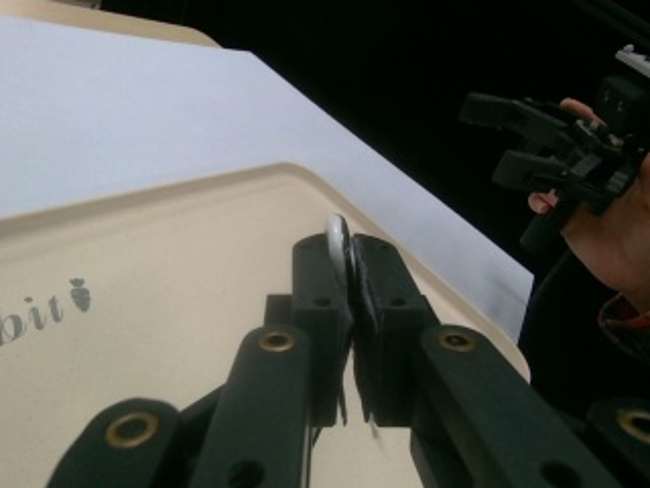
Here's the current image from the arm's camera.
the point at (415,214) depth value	50.7 cm
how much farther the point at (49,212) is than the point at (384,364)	13.3 cm
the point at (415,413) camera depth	8.0 cm
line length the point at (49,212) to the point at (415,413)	20.9 cm
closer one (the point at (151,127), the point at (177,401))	the point at (177,401)
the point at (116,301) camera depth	20.7 cm
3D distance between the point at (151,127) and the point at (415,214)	29.6 cm
